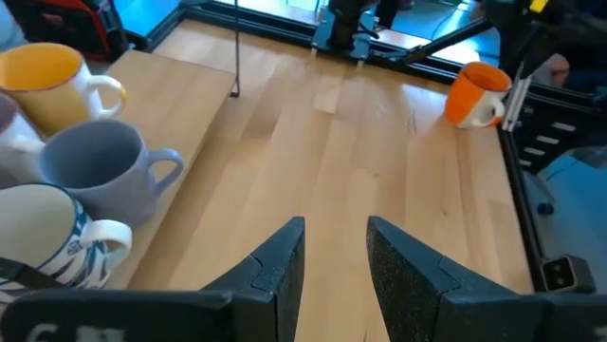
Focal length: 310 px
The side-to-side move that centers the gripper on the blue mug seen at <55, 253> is 0.19 m to the left.
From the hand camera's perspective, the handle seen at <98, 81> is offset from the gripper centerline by 0.04 m up.
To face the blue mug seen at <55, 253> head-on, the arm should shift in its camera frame down.
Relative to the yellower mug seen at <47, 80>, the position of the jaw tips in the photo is lower.
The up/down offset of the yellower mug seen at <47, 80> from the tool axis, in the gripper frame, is 0.04 m up.
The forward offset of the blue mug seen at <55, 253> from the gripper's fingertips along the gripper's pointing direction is 0.09 m.
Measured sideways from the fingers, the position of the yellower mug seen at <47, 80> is 0.31 m to the left.
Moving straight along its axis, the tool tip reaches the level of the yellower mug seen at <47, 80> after 0.27 m.
